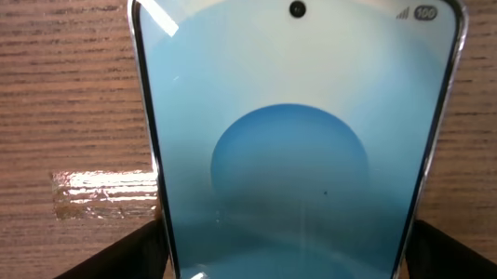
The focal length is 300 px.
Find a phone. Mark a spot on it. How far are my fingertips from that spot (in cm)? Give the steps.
Where the fingertips would meet: at (287, 236), depth: about 9.5 cm
Phone: at (297, 68), depth: about 7.0 cm
Ahead = object depth - fingertip depth = 7.0 - 9.5 = -2.5 cm
Right of the fingertips: about 0.2 cm
Down from the fingertips: about -4.8 cm
Total distance = sqrt(ahead^2 + right^2 + down^2) = sqrt((-2.5)^2 + 0.2^2 + (-4.8)^2) = 5.4 cm
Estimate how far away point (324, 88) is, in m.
0.072
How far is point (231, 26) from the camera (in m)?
0.067
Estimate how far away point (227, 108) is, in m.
0.074
